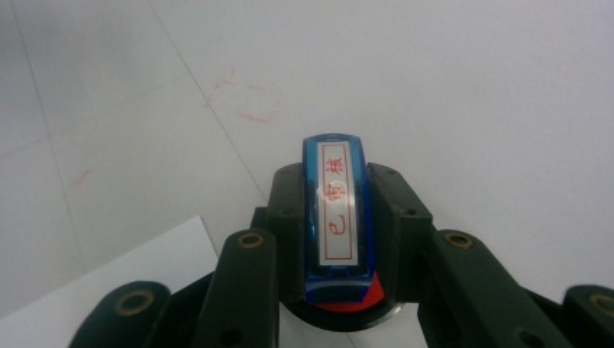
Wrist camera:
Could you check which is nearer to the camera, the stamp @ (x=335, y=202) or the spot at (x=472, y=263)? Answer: the spot at (x=472, y=263)
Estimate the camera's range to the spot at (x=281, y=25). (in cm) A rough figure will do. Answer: about 22 centimeters
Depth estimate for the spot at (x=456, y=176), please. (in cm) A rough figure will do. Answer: about 16 centimeters
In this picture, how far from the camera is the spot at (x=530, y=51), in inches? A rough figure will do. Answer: about 8 inches
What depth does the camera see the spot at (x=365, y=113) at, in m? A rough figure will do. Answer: about 0.19 meters
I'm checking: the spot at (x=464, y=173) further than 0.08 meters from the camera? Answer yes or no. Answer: yes
